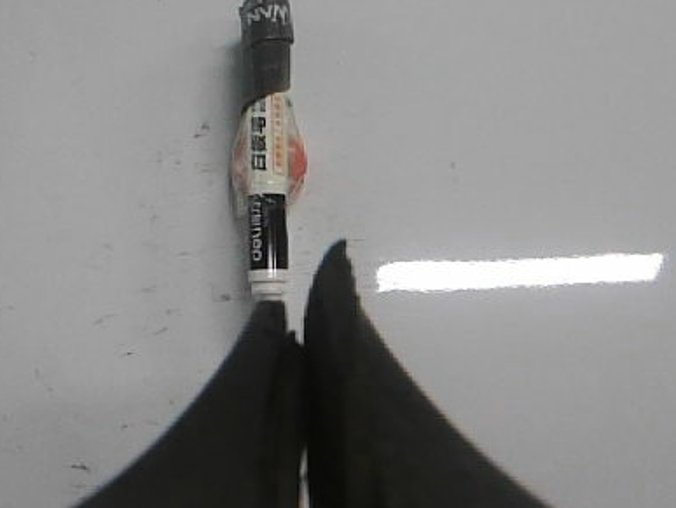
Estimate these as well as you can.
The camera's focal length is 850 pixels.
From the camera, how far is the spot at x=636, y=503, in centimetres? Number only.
33.1
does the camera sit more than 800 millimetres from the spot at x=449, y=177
No.
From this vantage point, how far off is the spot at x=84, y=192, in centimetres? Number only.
33.8
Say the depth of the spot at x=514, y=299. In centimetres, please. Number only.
33.8
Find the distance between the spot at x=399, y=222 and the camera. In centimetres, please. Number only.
34.0
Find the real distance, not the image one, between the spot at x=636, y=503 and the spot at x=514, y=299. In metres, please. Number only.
0.084
